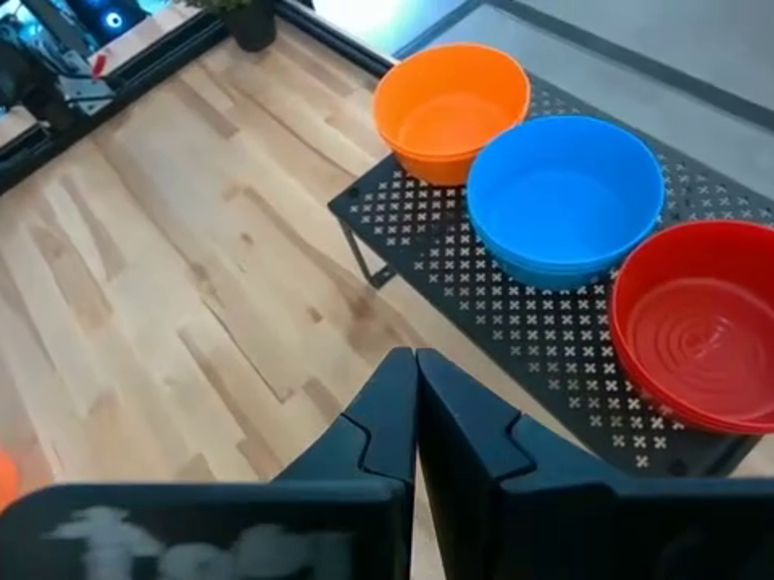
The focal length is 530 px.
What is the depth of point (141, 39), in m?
0.854
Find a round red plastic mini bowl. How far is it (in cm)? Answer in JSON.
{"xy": [744, 332], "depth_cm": 30.1}
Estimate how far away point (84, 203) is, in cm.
71.2
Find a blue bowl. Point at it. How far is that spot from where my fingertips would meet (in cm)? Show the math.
Where the fingertips would meet: at (425, 378), depth ≈ 10.9 cm
Blue bowl: at (565, 184), depth ≈ 37.3 cm
Forward = object depth - fingertip depth = 37.3 - 10.9 = 26.4 cm
Right of the fingertips ≈ 12.5 cm
Down from the fingertips ≈ -9.3 cm
Straight-line distance = sqrt(forward^2 + right^2 + down^2) = sqrt(26.4^2 + 12.5^2 + (-9.3)^2) = 30.7 cm
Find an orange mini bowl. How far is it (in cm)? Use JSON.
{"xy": [453, 94], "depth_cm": 44.3}
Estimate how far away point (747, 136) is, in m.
1.504
